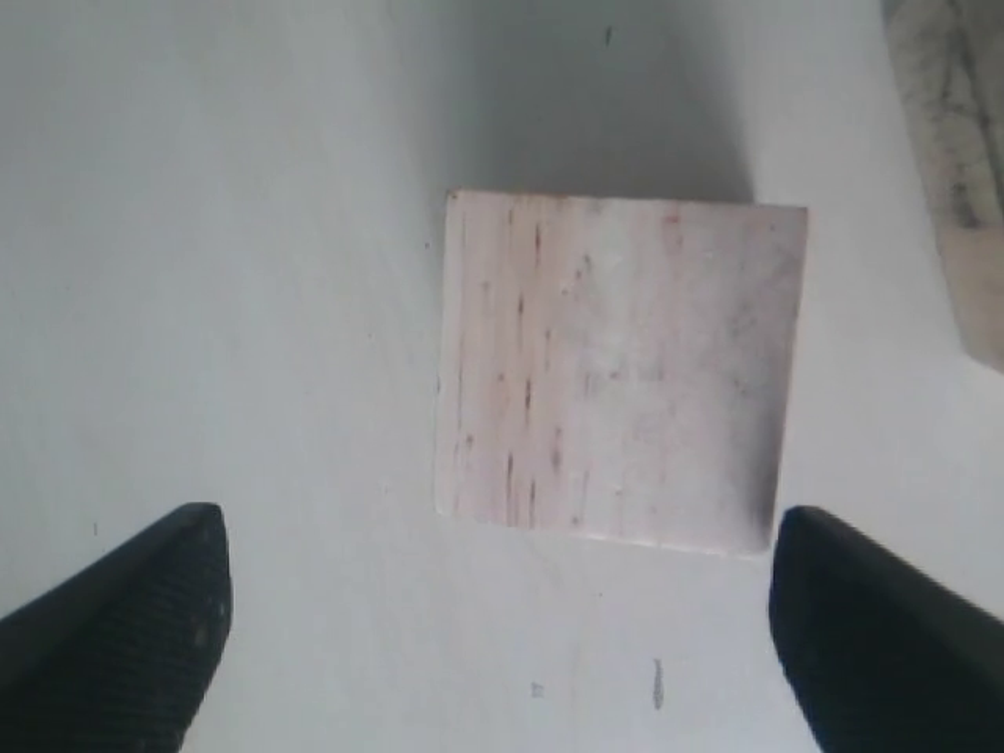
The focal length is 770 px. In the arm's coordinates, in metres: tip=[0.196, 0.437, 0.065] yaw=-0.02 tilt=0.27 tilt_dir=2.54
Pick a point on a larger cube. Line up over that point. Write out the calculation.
Larger cube: pixel (620, 369)
Spot straight below the gripper: (519, 503)
Offset right in the picture ≈ 0.016 m
Offset up in the picture ≈ 0.026 m
Picture right, in the arm's axes = (cos(yaw), sin(yaw)) = (cos(-0.02), sin(-0.02)) = (1.000, -0.020)
Picture up, in the arm's axes = (-sin(yaw), cos(yaw)) = (0.020, 1.000)
Move = offset right * picture right + offset up * picture up = 0.016 * (1.000, -0.020) + 0.026 * (0.020, 1.000) = (0.017, 0.026) m
Goal = tip + move = (0.196, 0.437) + (0.017, 0.026) = (0.213, 0.463) m
Distance to move = sqrt(0.017^2 + 0.026^2) = 0.031 m
Lined up before moving (within 0.02 m)? 0.031 >= 0.02, so no
